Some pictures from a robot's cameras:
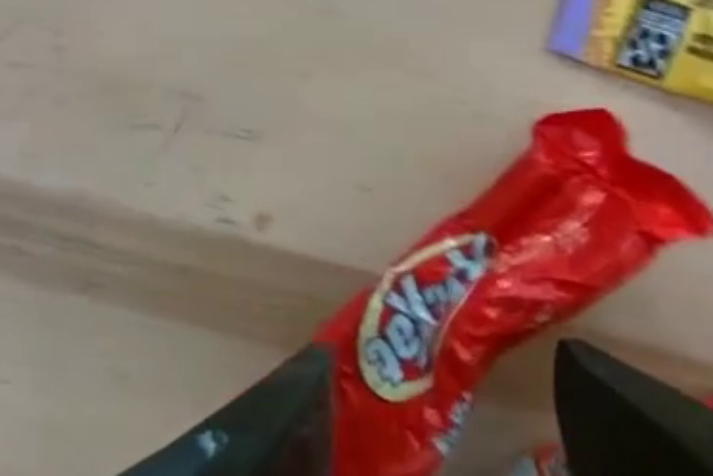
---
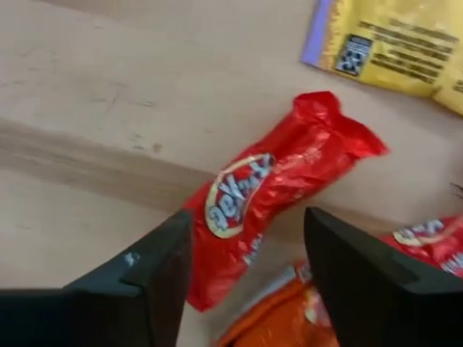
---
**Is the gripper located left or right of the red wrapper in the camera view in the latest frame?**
left

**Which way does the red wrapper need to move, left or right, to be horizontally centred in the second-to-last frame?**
left

